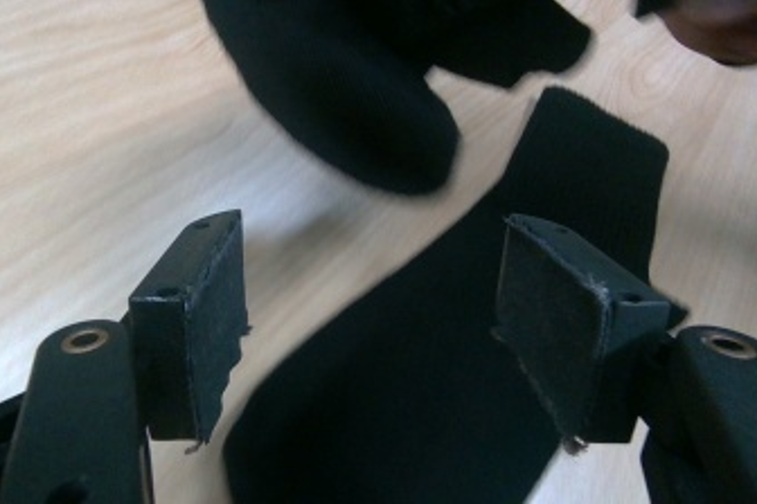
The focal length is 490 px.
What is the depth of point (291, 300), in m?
0.172
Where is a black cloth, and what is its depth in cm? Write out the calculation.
Position in the image: (393, 417)
Edges: (396, 272), (551, 423)
Span in pixels = sqrt((551 - 396)**2 + (423 - 272)**2) = 216 px
Actual span ~ 7.4 cm
Depth = focal length * actual span / span in pixels = 490 * 7.4 / 216 = 16.8 cm
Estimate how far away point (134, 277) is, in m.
0.164
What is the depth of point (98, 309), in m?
0.156
